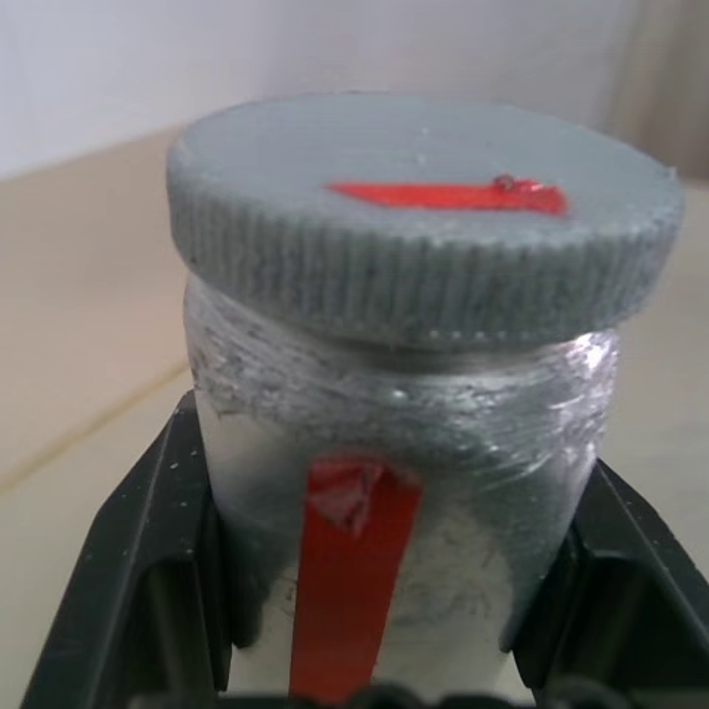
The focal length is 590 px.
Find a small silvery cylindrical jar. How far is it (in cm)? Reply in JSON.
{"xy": [313, 370], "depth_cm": 5.3}
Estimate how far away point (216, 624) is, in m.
0.064
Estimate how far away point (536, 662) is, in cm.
6.8
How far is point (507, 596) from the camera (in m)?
0.061
